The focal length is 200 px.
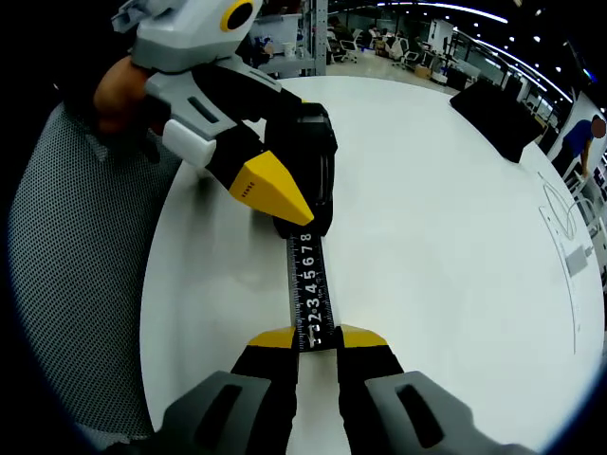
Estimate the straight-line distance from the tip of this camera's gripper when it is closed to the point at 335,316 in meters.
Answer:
0.01

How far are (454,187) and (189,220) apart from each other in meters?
0.30

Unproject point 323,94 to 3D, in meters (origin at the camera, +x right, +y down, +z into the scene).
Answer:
(0.024, -0.261, 0.315)

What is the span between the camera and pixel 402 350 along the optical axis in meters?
0.12

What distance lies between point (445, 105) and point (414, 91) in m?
0.09

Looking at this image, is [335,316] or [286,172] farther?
[335,316]

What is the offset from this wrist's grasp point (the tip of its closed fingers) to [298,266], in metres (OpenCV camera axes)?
(-0.013, -0.038, 0.014)

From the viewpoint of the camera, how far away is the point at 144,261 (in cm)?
15.8

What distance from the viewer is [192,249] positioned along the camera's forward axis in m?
0.16

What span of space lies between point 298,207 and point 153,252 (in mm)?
164

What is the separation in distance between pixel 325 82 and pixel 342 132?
0.23 metres

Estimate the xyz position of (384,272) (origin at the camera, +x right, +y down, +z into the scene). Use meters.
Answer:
(0.056, 0.031, 0.145)

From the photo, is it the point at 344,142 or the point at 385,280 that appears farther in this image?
the point at 344,142

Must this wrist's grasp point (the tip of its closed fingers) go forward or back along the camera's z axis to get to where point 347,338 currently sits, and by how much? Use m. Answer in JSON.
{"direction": "back", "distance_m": 0.038}

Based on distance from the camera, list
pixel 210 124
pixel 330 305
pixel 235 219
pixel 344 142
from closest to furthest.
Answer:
pixel 210 124, pixel 330 305, pixel 235 219, pixel 344 142

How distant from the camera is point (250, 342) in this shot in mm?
82

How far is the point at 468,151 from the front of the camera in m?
0.24

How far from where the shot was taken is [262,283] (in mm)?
143

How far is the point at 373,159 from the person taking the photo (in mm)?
211

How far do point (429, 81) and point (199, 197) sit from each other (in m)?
4.54

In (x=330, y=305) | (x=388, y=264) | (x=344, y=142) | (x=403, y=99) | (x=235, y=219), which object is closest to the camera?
(x=330, y=305)

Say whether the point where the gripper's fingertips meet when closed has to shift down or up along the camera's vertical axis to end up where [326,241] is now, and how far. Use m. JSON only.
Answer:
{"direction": "up", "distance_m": 0.055}

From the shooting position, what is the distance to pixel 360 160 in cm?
21.0

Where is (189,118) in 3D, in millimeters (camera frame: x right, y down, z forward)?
(-62, -58, 76)

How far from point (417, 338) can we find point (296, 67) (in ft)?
3.31

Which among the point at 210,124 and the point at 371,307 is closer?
the point at 210,124

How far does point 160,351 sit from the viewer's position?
0.11 metres
